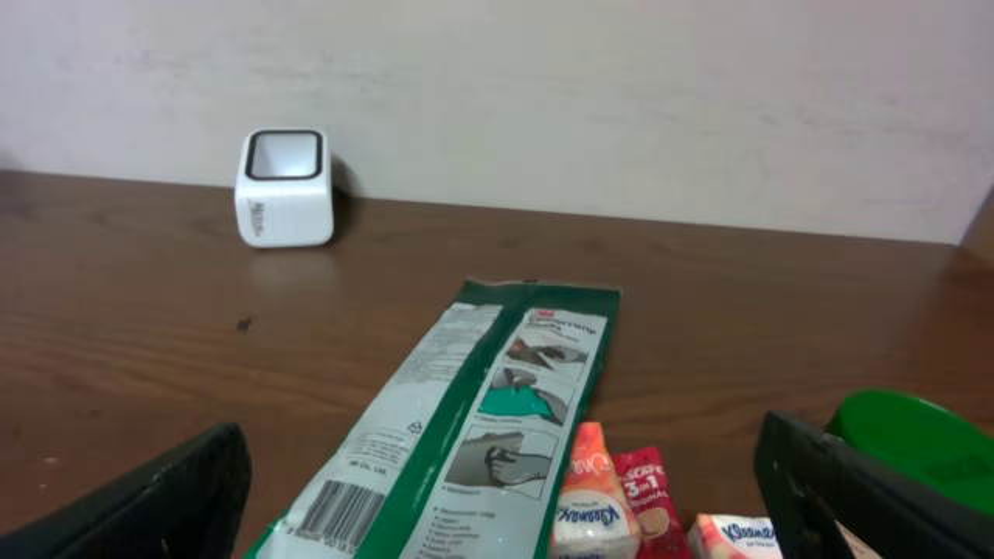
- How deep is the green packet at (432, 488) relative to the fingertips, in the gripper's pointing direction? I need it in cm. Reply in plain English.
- The remaining forward travel before the fingers are even with the green packet is 11.5 cm.
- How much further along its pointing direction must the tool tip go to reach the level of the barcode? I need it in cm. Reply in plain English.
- The gripper's remaining advance to be level with the barcode is 10.7 cm.
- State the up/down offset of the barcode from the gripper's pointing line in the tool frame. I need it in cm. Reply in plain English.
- The gripper's vertical error to the barcode, expressed in its own frame, is 13.4 cm down.
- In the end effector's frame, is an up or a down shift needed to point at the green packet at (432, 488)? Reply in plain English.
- To aim directly at the green packet at (432, 488), the end effector must shift, in its own frame, down.
